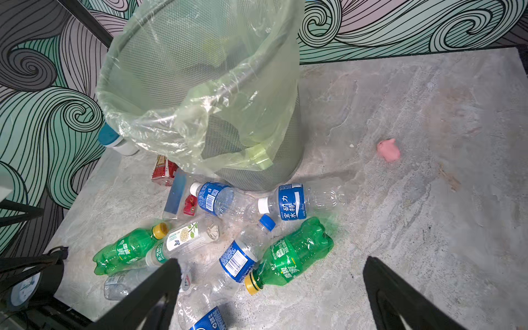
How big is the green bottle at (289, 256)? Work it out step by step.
Physical size: about 15.8 cm
Endpoints: (246, 288), (324, 231)
Size in pixels = sqrt((324 - 246)^2 + (288 - 231)^2) = 97 px
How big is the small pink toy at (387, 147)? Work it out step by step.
Physical size: about 4.1 cm
Endpoints: (384, 140), (392, 161)
Size in pixels = sqrt((392 - 384)^2 + (161 - 140)^2) = 22 px
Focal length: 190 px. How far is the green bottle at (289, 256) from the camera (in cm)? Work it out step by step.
Distance from the camera = focal length * physical size / size in pixels = 190 * 15.8 / 97 = 30.9 cm
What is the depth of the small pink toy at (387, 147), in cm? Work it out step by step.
Distance from the camera = focal length * physical size / size in pixels = 190 * 4.1 / 22 = 35.4 cm
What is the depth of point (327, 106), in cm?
46.9
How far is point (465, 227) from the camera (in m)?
0.299
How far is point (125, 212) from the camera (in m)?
0.506
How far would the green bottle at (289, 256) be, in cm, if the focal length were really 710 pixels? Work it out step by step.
Distance from the camera = focal length * physical size / size in pixels = 710 * 15.8 / 97 = 115.6 cm
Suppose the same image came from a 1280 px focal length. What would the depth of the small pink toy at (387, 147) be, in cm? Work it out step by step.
Distance from the camera = focal length * physical size / size in pixels = 1280 * 4.1 / 22 = 238.5 cm
